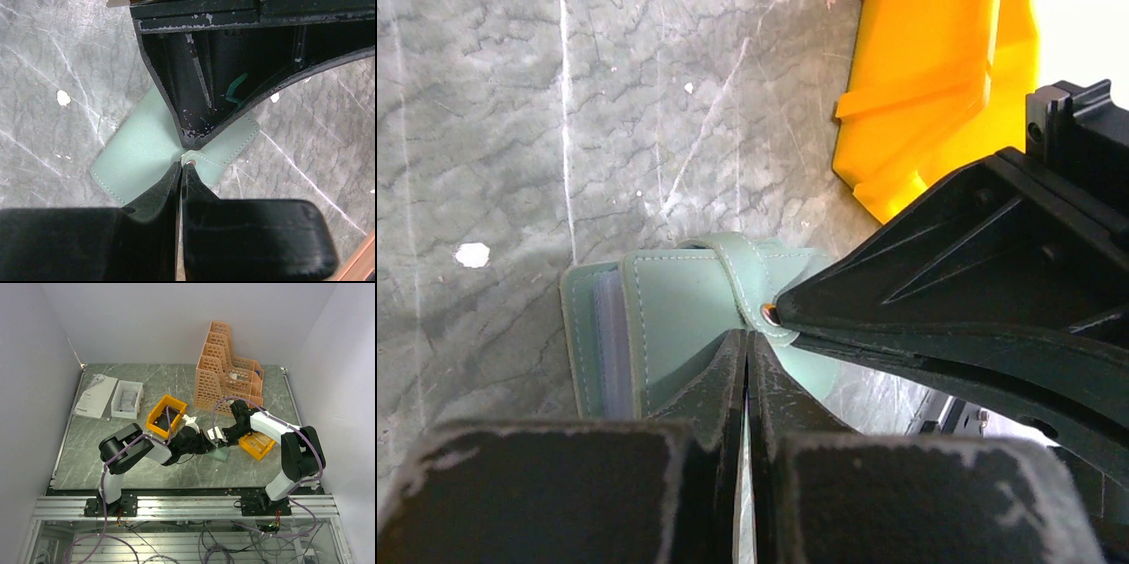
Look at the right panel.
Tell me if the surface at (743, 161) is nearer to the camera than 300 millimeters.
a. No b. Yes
b

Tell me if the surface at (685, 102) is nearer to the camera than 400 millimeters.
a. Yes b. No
a

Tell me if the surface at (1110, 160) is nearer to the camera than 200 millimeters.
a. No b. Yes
b

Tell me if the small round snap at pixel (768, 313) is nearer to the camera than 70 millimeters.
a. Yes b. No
b

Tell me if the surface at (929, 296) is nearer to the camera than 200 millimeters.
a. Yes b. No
a

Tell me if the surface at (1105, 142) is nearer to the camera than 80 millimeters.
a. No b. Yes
a

